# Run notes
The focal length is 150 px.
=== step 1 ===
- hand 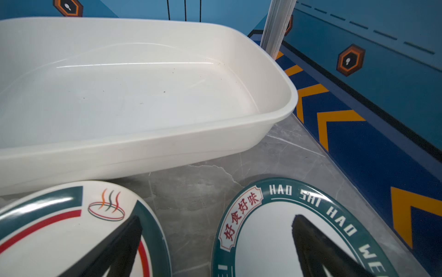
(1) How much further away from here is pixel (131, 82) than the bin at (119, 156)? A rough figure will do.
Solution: About 18 centimeters
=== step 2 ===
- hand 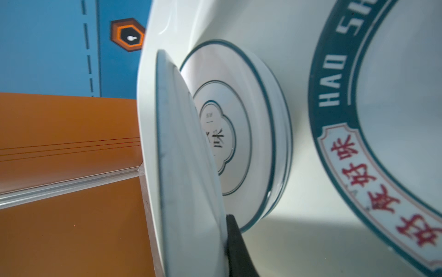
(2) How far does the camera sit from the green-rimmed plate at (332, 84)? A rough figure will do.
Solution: About 10 centimeters
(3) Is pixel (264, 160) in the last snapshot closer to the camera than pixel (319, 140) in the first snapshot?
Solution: Yes
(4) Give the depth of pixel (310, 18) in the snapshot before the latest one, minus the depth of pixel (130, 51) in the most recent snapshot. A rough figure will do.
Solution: 12 centimeters
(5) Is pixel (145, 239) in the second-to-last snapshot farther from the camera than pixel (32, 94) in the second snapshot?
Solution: No
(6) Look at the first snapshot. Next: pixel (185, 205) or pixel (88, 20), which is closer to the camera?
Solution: Pixel (185, 205)
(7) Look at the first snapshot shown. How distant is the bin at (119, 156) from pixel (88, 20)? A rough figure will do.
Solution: About 33 centimeters
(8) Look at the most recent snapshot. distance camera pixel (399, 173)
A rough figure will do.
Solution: About 9 centimeters
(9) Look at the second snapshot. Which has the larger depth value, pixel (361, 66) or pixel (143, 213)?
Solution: Pixel (143, 213)
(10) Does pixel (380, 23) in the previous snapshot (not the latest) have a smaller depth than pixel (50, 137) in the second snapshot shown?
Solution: Yes
